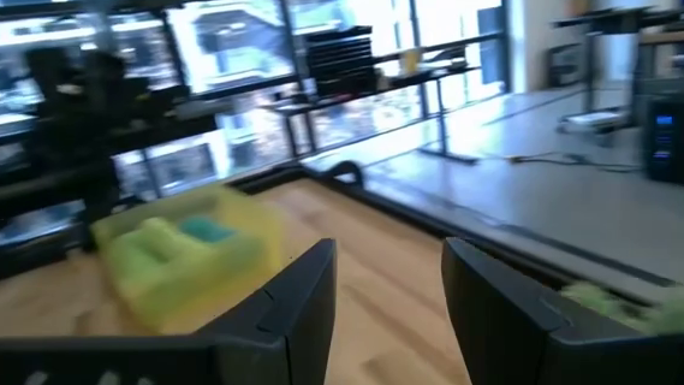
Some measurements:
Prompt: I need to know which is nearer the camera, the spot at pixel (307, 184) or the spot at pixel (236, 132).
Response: the spot at pixel (307, 184)

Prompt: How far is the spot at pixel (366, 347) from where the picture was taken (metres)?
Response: Maybe 0.33 m.

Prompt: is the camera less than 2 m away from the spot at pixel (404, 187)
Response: no

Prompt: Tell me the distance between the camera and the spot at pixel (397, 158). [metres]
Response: Roughly 3.82 m.

